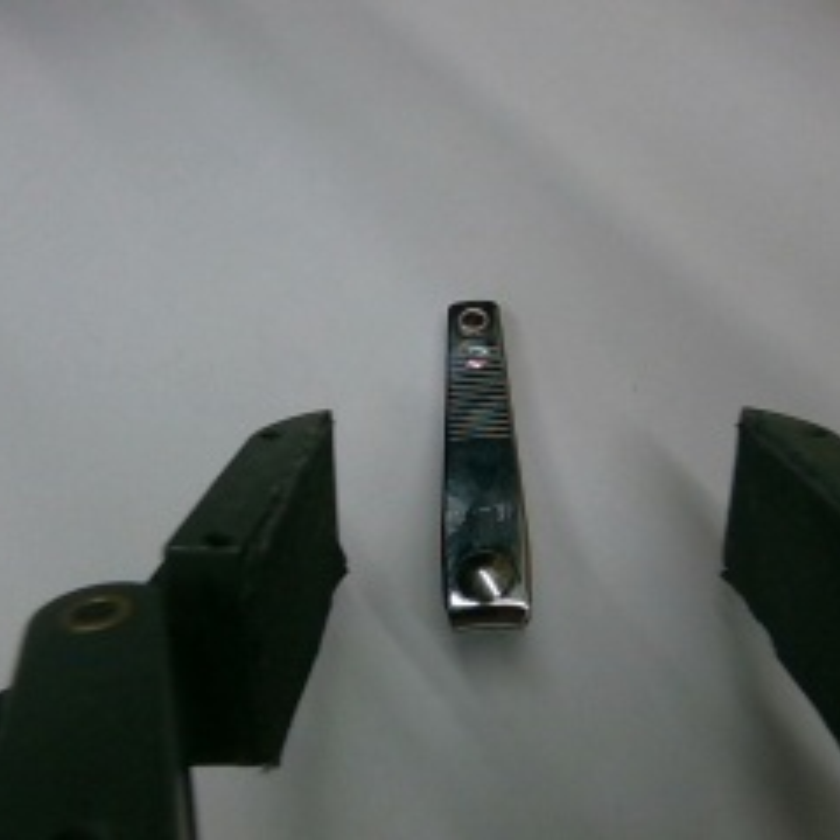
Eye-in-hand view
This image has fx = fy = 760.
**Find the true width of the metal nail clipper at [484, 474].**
Approximately 0.010 m.

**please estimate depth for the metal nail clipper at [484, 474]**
Around 0.111 m.

